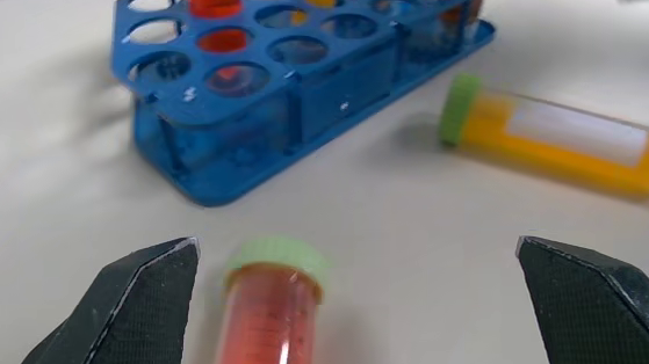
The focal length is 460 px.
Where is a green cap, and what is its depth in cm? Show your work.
Pixel: (463, 89)
Opposite edges: (444, 141), (470, 74)
Size in pixels = sqrt((470 - 444)**2 + (141 - 74)**2) = 72 px
True size ~ 3.5 cm
Distance = focal length * true size / size in pixels = 460 * 3.5 / 72 = 22.4 cm
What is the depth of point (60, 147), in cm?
23.5
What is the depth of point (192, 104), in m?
0.185
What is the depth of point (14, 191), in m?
0.213
